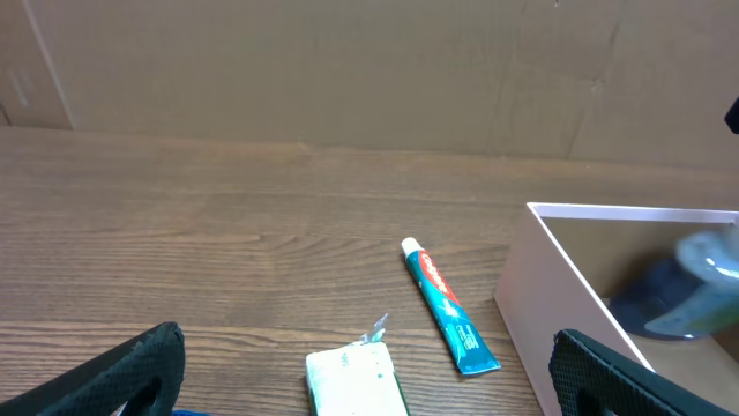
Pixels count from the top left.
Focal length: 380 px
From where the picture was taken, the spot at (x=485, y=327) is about 31.5 cm away.
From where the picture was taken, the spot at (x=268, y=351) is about 27.9 cm away.
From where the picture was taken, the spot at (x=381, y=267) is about 36.8 cm away.
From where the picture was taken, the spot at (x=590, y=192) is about 54.0 cm away.
